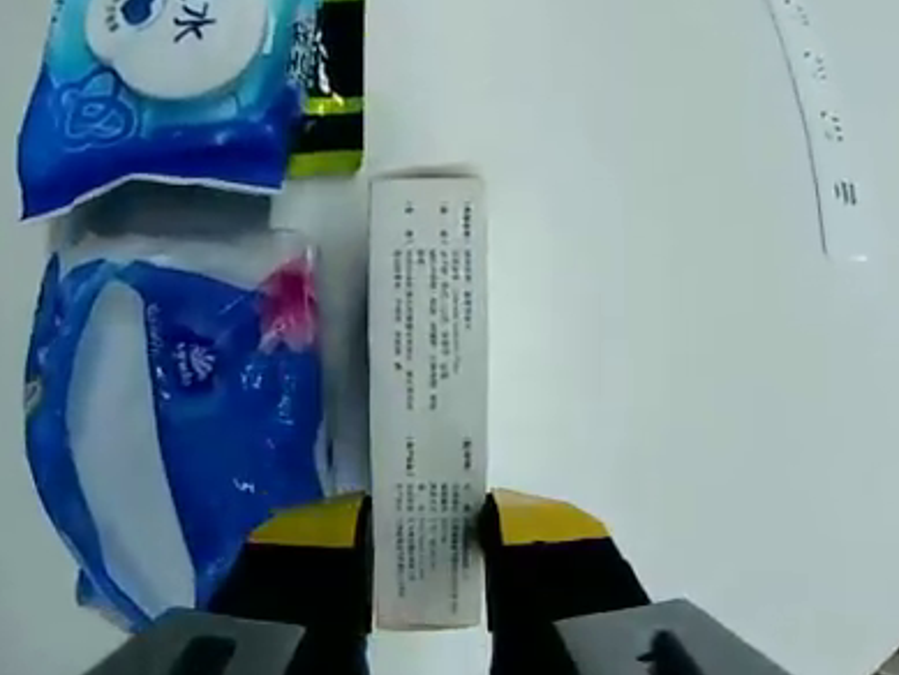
1. Looking from the camera, should the label 'the dark sachet at (x=333, y=49) is on the right of the wet-wipe pack' be rejected?
a. no b. yes
a
2. Looking from the camera, on which side of the dark sachet at (x=333, y=49) would you find the wet-wipe pack, left or right?
a. right b. left
b
